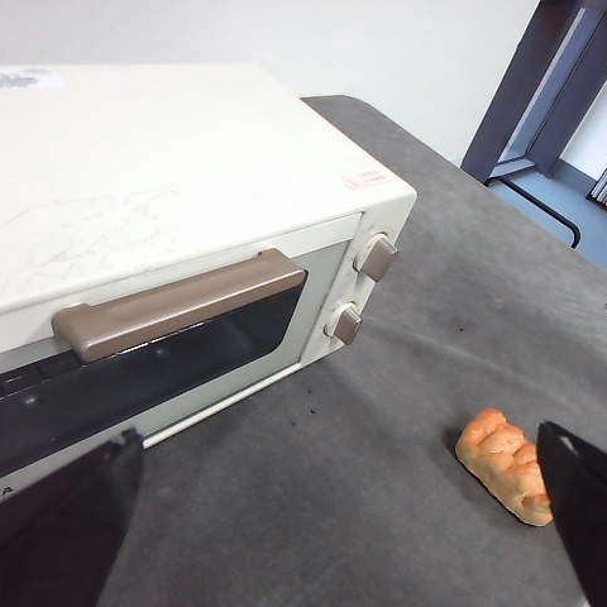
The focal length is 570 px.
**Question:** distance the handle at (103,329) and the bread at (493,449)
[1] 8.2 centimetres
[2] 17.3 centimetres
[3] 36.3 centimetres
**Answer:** [3] 36.3 centimetres

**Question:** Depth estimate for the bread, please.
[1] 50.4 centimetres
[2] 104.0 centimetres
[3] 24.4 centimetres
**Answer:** [1] 50.4 centimetres

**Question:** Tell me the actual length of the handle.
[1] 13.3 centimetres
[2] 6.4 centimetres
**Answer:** [1] 13.3 centimetres

